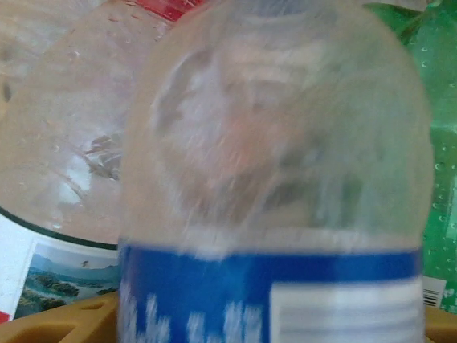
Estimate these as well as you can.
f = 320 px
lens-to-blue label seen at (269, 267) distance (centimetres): 4.7
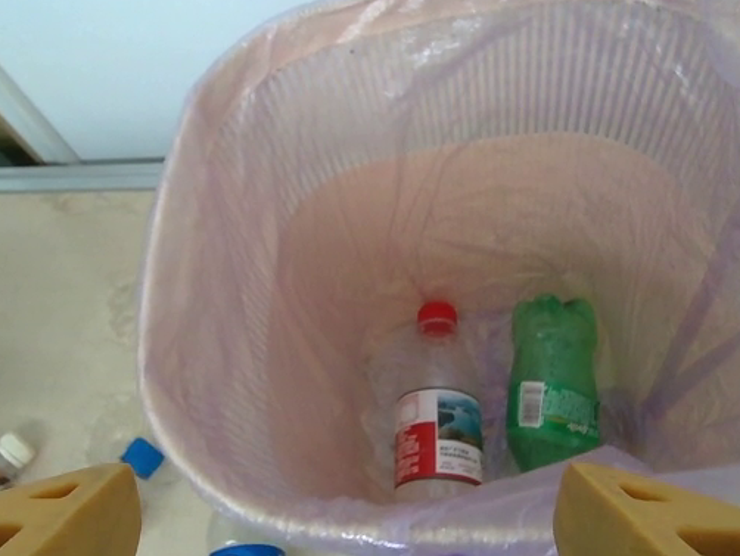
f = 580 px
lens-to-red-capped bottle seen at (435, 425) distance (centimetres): 39.3
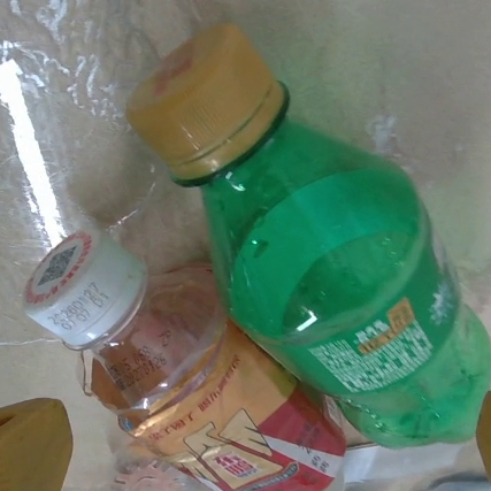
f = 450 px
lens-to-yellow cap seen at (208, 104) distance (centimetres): 8.2
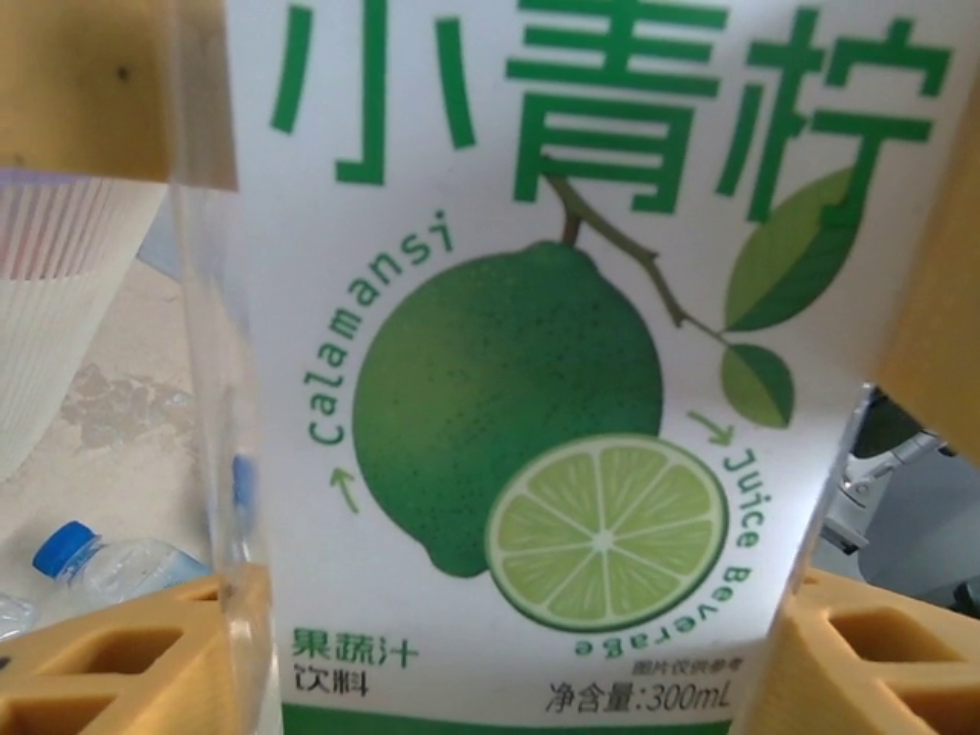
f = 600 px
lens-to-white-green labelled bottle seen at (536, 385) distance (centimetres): 5.2
